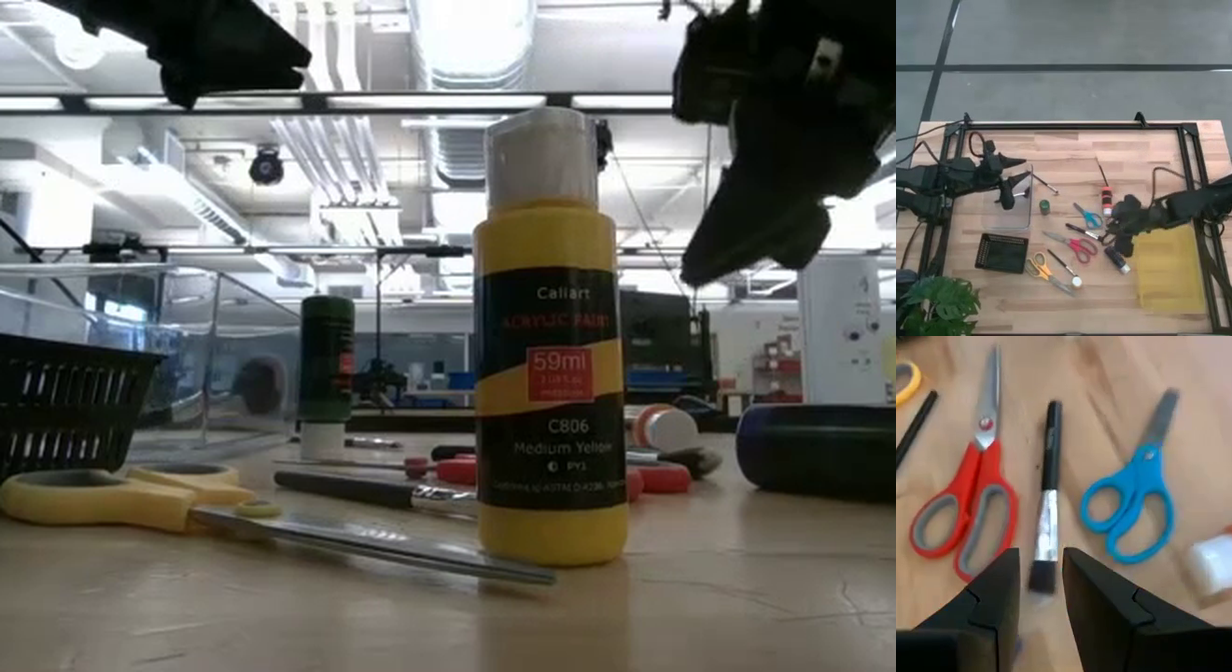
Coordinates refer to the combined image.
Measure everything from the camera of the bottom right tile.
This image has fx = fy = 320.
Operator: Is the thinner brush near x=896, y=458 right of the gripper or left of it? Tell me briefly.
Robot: Looks like left.
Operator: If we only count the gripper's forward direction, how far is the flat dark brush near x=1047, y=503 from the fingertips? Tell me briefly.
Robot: 10 cm in the pointing direction.
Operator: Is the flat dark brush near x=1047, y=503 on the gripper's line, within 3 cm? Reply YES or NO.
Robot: YES
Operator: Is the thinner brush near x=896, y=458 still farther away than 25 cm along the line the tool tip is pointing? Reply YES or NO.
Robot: NO
